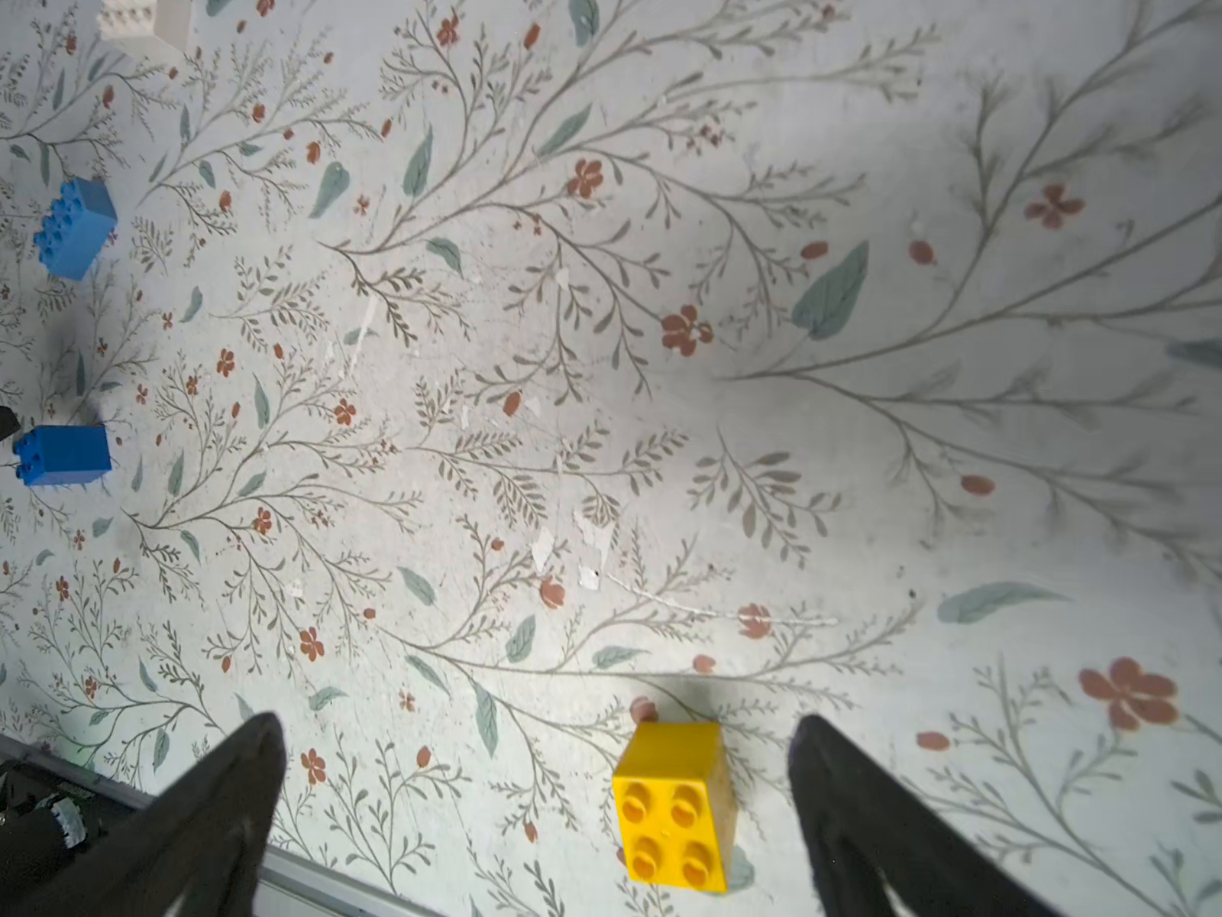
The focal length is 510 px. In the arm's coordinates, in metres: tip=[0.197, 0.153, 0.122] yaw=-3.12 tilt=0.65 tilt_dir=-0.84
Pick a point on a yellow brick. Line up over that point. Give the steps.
Yellow brick: pixel (677, 802)
Spot straight below the gripper: (678, 594)
Error right in the picture ~ 0.009 m
Error up in the picture ~ -0.051 m
Picture right, in the arm's axes = (cos(yaw), sin(yaw)) = (cos(-3.12), sin(-3.12)) = (-1.000, -0.022)
Picture up, in the arm's axes = (-sin(yaw), cos(yaw)) = (0.022, -1.000)
Move = error right * picture right + error up * picture up = 0.009 * (-1.000, -0.022) + (-0.051) * (0.022, -1.000) = (-0.010, 0.051) m
Goal = tip + move = (0.197, 0.153) + (-0.010, 0.051) = (0.187, 0.204) m
Length of the move = sqrt((-0.010)**2 + 0.051**2) = 0.052 m
Lined up before moving (within 0.02 m)? 0.052 >= 0.02, so no
